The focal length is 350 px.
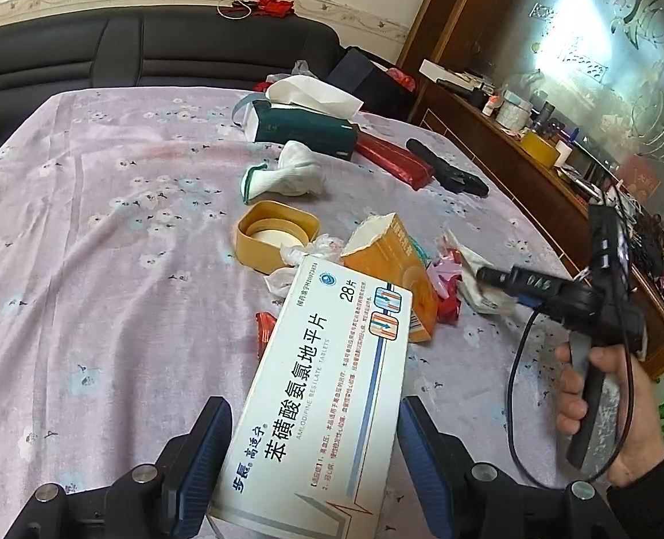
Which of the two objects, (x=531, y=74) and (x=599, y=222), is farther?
(x=531, y=74)

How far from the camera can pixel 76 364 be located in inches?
7.13

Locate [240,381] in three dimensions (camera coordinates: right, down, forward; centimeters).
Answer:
(-6.0, 7.3, 21.9)

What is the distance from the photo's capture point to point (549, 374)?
1.087 feet

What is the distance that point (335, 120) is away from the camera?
47.3 cm

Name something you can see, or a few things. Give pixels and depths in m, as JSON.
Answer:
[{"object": "tabletop", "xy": [59, 275], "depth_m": 0.221}, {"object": "white medicine carton", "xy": [317, 407], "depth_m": 0.103}]

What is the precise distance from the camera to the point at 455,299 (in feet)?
1.00

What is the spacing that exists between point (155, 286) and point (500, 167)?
3.004ft

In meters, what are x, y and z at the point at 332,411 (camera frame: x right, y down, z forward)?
(0.000, 0.044, 0.103)

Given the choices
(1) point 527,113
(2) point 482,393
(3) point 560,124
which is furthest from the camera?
(1) point 527,113

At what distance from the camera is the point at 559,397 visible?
237 mm

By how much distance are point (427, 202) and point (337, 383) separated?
17.28 inches

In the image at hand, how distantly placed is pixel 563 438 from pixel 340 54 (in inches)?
59.59

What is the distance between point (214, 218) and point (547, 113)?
3.280ft

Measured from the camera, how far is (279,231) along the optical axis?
0.33 m

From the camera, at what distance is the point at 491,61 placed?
1.08 meters

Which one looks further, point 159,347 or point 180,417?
point 159,347

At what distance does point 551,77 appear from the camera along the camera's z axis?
5.975 ft
